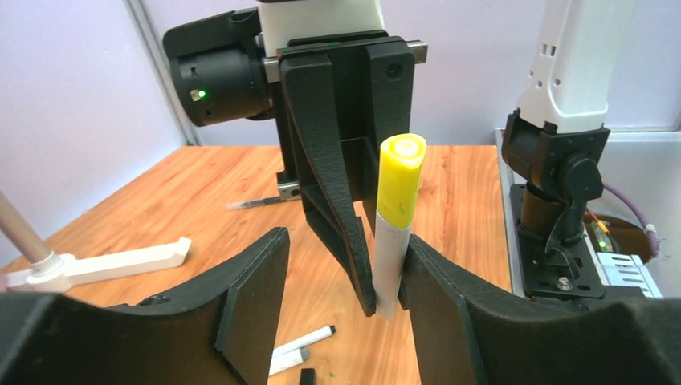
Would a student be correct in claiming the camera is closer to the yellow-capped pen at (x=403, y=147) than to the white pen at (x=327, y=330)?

Yes.

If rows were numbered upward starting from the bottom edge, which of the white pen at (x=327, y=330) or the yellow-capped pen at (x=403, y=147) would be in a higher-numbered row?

The yellow-capped pen.

